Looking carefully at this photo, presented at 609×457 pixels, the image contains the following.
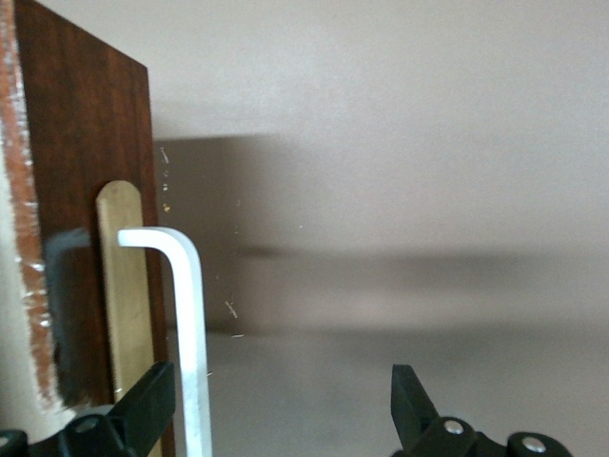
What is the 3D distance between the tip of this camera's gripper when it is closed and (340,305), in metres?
0.147

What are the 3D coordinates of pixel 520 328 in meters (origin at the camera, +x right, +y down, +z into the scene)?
(0.167, 0.076, 0.287)

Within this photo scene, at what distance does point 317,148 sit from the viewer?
0.953 ft

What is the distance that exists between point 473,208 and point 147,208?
0.746 feet

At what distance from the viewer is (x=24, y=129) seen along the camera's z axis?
0.121 m

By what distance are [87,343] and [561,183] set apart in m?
0.309

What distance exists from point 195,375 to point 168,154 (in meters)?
0.210

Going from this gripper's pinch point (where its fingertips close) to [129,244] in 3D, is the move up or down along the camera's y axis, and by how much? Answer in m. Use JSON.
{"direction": "up", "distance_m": 0.057}

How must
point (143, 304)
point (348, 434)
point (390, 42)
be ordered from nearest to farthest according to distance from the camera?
1. point (143, 304)
2. point (390, 42)
3. point (348, 434)

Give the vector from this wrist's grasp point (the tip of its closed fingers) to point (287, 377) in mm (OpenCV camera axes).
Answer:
(-7, 65, 160)

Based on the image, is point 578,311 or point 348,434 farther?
point 348,434

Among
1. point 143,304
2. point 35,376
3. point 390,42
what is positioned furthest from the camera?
point 390,42

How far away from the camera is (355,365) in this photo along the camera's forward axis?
0.312m

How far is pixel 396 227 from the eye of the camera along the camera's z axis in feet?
0.952

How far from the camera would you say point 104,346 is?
0.151 m

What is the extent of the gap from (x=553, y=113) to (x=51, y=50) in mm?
298

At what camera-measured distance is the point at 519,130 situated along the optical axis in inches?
10.48

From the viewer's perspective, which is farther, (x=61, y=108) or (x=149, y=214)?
(x=149, y=214)

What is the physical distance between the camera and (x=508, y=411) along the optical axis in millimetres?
298

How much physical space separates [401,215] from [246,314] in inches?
6.11

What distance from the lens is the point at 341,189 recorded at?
293 millimetres

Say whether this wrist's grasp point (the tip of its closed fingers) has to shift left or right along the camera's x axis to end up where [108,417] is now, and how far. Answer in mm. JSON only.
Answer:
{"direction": "left", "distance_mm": 51}

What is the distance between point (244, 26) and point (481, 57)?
7.02 inches

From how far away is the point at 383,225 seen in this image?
0.292m

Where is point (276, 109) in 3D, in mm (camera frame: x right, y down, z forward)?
(-24, -98, 291)

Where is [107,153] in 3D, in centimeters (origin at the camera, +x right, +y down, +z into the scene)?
(-8.6, -3.4, 15.7)
